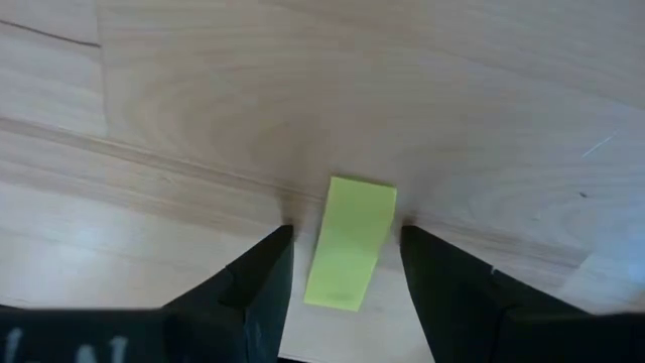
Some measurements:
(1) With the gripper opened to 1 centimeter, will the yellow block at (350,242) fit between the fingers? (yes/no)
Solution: No.
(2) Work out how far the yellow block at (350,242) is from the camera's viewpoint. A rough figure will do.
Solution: Roughly 4 inches.
